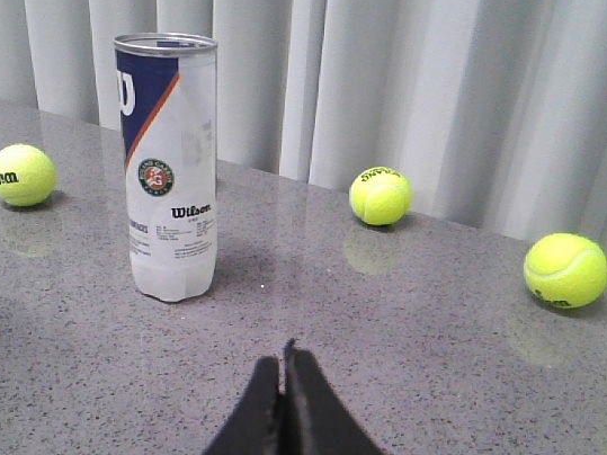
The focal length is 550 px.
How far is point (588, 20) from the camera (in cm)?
53.3
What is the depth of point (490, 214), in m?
0.68
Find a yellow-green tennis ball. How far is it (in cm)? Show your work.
Position in the image: (23, 172)
Edge pixels: (22, 144), (22, 205)
Span in pixels = 205 - 144 = 61 px
Physical span ≈ 6.5 cm
Distance = focal length · physical span / span in pixels = 550 · 6.5 / 61 = 58.6 cm
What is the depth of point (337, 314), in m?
0.47
